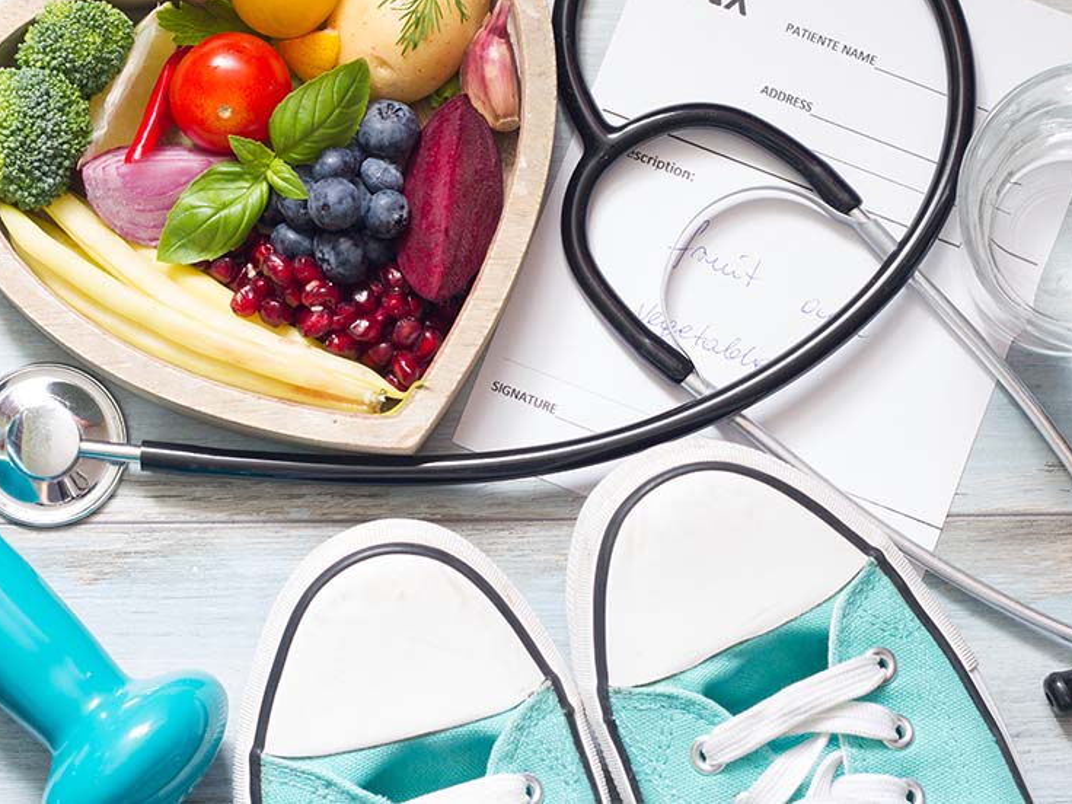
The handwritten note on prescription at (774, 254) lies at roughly 19.1 inches from the camera.
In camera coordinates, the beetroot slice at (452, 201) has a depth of 17.3 inches.
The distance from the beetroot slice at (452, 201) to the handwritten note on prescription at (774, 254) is 4.2 inches.
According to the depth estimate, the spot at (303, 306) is 17.9 inches from the camera.
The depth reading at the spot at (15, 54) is 17.9 inches.
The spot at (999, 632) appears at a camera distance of 18.8 inches.
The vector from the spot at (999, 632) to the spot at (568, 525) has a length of 5.1 inches.
